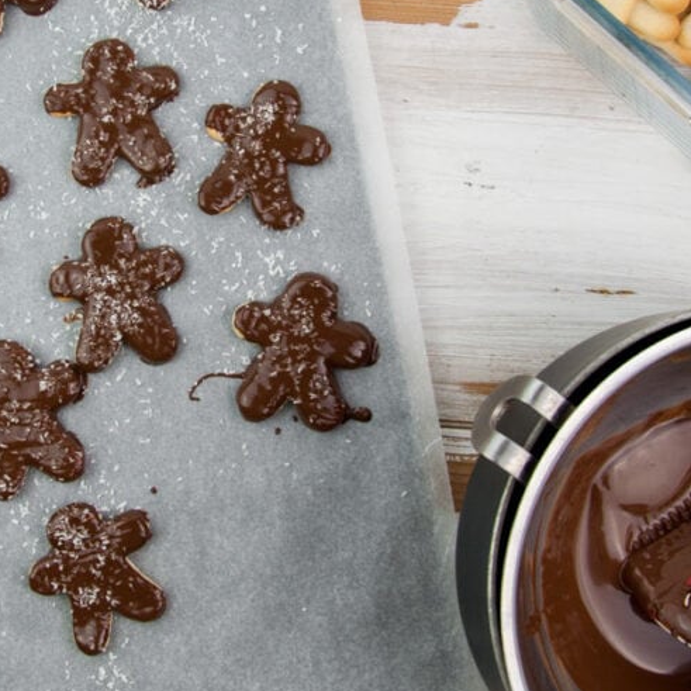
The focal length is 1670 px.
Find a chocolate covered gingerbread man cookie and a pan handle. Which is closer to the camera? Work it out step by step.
Chocolate covered gingerbread man cookie: pixel (21, 417), depth ≈ 65.7 cm
Pan handle: pixel (511, 435), depth ≈ 54.4 cm
Comparison: 54.4 < 65.7
Closer: pan handle
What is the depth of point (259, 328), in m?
0.657
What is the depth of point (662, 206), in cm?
67.0
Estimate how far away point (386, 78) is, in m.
0.676
